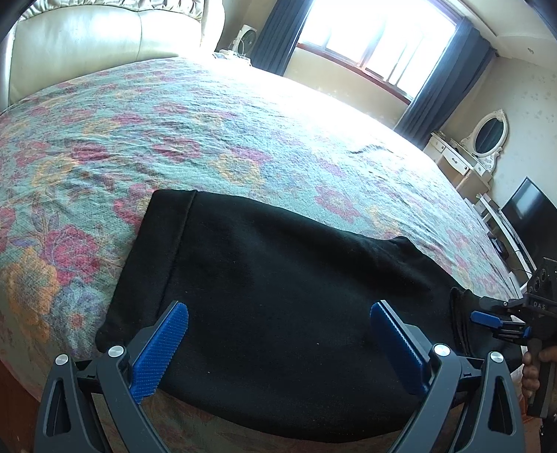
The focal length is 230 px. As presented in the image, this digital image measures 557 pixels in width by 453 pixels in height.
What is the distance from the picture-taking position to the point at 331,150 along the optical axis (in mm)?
498

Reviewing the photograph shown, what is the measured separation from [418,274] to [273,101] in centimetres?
65.0

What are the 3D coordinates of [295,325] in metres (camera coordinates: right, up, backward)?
(0.012, -0.066, -0.142)

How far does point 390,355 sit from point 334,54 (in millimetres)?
3364

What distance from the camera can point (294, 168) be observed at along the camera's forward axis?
359 millimetres

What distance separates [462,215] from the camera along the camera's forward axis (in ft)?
2.313

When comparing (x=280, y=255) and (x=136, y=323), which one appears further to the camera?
(x=280, y=255)

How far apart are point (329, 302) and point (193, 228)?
0.390 feet

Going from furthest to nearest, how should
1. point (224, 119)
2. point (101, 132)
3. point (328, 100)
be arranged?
point (328, 100)
point (224, 119)
point (101, 132)

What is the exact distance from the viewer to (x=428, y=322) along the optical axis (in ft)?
0.645

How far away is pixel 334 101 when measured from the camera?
4.059 feet

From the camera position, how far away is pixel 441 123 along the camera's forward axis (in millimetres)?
2328

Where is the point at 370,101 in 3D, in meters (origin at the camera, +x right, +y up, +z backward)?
(1.255, 1.745, -2.599)

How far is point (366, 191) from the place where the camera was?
409 millimetres

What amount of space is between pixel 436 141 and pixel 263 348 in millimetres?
3285

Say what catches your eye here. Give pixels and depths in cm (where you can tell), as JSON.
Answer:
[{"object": "floral bedspread", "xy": [203, 132], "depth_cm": 34.7}, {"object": "TV", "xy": [537, 225]}, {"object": "cream headboard", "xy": [92, 38]}]

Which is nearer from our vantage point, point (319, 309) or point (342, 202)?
point (319, 309)

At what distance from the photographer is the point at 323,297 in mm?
167
